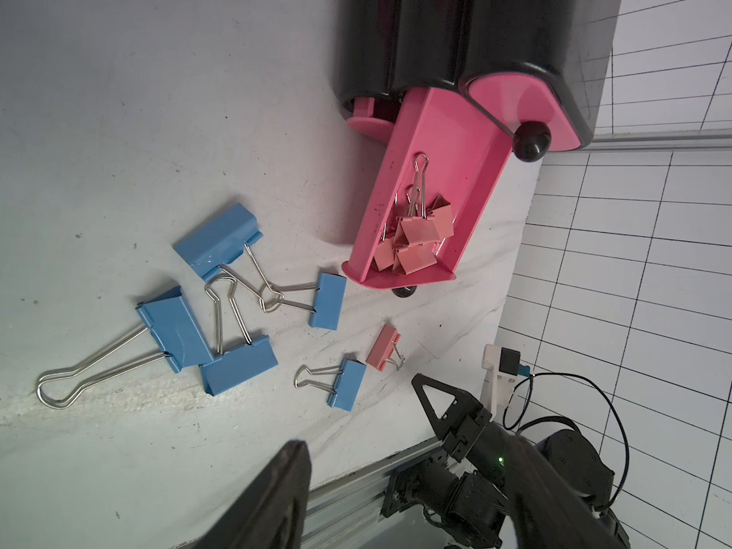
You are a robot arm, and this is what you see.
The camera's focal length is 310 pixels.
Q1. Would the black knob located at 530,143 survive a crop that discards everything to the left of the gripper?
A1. yes

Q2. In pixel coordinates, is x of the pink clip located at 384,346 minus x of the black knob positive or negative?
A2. negative

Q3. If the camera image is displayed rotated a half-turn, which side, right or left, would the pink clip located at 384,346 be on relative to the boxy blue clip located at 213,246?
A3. left

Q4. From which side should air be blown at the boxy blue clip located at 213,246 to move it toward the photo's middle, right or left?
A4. left

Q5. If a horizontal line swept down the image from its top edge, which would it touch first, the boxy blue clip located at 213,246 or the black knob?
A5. the black knob

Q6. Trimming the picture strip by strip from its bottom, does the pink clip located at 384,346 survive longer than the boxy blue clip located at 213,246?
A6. no

